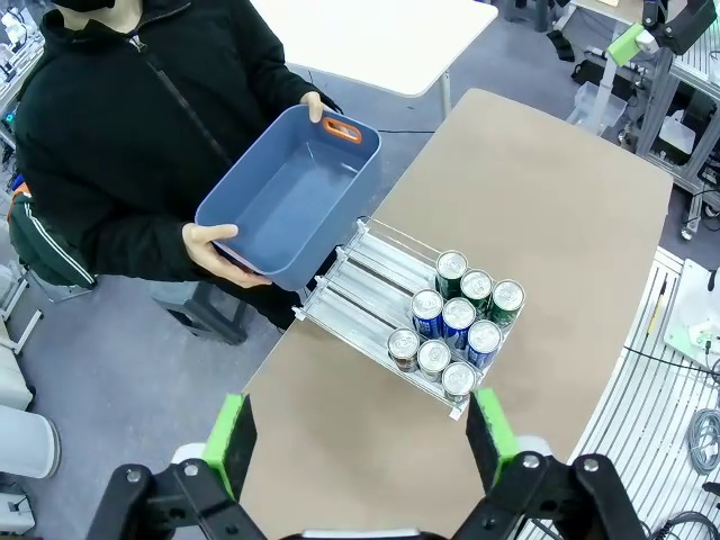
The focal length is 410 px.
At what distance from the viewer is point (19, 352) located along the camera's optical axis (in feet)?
6.69

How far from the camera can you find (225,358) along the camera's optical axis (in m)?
1.79

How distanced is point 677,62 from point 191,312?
88.41 inches

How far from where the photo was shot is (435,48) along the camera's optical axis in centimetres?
110.2

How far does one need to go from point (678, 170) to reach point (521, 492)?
222.7 cm

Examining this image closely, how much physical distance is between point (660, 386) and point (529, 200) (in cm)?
53.2

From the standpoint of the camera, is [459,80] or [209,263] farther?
[459,80]

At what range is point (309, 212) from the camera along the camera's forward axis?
656 mm

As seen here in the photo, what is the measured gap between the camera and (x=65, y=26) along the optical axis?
0.40 m

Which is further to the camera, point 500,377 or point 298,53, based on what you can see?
point 298,53

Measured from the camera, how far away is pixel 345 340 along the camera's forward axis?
774 mm

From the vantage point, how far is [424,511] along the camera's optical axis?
618mm

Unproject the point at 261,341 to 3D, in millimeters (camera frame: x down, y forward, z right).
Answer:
(313, 1797, -457)

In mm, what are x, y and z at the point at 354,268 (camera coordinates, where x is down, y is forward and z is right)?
(-10, 830, -13)

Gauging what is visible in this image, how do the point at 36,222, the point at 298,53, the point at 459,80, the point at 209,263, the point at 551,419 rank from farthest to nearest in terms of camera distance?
the point at 459,80 → the point at 36,222 → the point at 298,53 → the point at 551,419 → the point at 209,263

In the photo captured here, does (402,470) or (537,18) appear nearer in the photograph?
(402,470)

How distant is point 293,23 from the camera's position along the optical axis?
1.32 m

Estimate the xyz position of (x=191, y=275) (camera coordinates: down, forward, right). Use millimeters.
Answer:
(3, 607, -270)

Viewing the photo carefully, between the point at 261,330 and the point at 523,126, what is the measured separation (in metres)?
1.40

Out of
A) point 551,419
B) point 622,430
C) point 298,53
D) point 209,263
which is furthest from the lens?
point 298,53

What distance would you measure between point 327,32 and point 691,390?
5.035ft

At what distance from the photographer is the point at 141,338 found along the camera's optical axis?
1909mm

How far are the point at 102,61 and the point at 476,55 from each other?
8.141 ft
